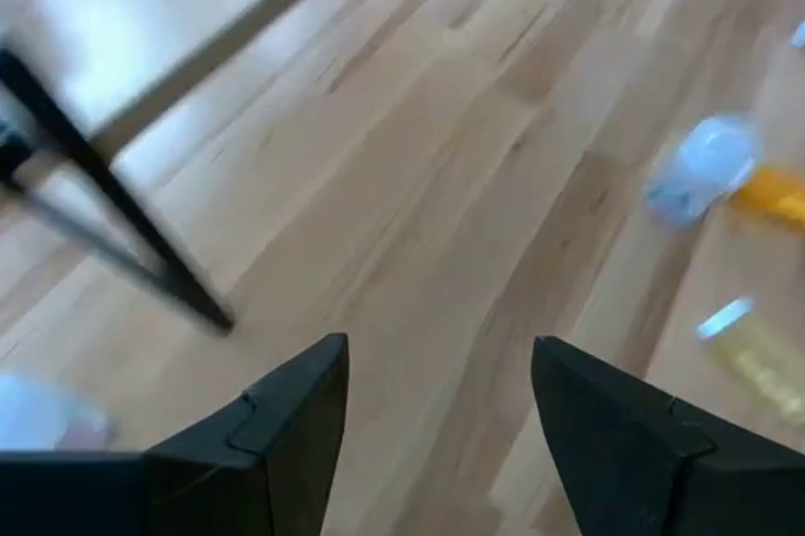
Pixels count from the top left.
Prompt: I need to line up with the pale yellow bottle seen at column 760, row 358. How far sideways (m)? Reply in plain English.
Response: 0.183 m to the right to line up with the pale yellow bottle seen at column 760, row 358.

Prompt: Does the hand have to go higher or lower in its camera image to point at the pale yellow bottle seen at column 760, row 358? Answer in a sentence.
Response: Head down to aim at the pale yellow bottle seen at column 760, row 358.

